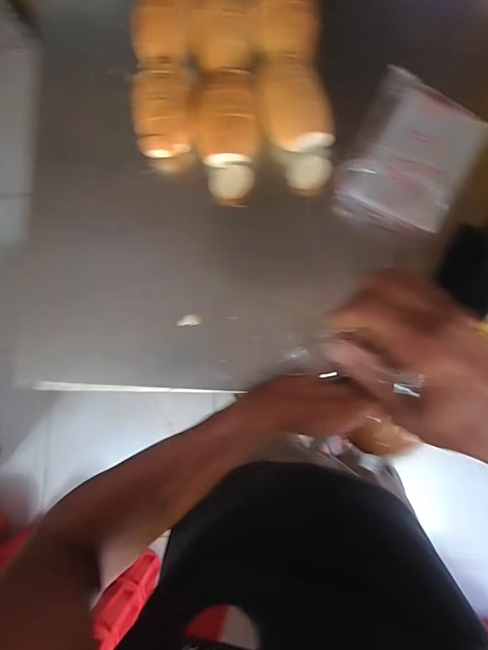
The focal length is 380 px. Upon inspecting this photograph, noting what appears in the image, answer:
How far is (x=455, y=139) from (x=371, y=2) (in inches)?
18.09

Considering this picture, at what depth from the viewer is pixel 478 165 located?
1.809 ft

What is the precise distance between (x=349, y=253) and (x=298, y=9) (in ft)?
1.20

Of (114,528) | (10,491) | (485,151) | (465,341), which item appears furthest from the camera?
(10,491)

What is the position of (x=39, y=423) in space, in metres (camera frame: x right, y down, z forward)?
(-0.748, 0.362, 1.394)

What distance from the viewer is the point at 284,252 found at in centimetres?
65.0

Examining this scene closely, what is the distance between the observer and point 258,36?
0.59 m

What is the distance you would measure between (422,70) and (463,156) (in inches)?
48.62

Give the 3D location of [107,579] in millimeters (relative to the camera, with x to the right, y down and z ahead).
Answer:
(-115, 214, 320)

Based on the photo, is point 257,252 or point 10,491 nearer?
point 257,252

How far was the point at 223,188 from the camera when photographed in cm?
59.0

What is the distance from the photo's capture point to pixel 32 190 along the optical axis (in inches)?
25.09

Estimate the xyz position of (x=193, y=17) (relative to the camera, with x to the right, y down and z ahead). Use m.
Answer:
(-0.076, -0.467, 0.578)

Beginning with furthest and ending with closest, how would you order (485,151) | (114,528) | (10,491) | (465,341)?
(10,491)
(485,151)
(114,528)
(465,341)

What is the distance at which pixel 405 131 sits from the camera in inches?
21.81

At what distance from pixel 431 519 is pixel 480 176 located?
124.2cm

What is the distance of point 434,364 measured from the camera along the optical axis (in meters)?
0.21

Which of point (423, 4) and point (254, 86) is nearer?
point (254, 86)

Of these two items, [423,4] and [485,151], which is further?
[423,4]

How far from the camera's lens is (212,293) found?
66.5 centimetres

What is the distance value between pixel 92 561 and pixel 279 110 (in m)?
0.60

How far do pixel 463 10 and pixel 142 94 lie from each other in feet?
4.46

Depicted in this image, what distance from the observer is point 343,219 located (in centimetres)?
60.9
